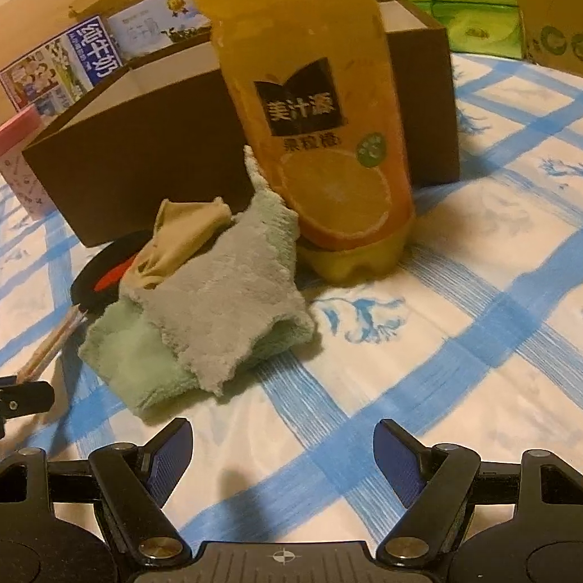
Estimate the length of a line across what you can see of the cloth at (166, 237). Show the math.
Physical size ≈ 8.5 cm
Edges: (125, 271), (217, 197)
Apparent size = √((217 - 125)² + (271 - 197)²) = 118 px
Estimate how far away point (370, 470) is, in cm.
17.2
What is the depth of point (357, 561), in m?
0.059
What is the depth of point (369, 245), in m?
0.231
